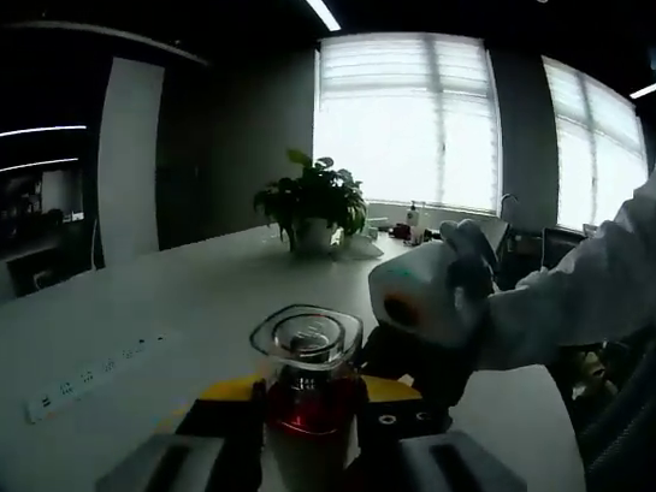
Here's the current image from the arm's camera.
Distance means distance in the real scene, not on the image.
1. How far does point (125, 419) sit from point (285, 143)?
Somewhere around 2550 millimetres.
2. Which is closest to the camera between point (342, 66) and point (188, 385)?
Point (188, 385) is closer to the camera.
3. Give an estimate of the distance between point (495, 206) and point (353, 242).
Looks like 1790 millimetres.
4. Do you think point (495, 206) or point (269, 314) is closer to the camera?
Pretty sure it's point (269, 314).
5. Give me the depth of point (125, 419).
Around 153 millimetres.
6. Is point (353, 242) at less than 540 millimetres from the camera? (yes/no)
no
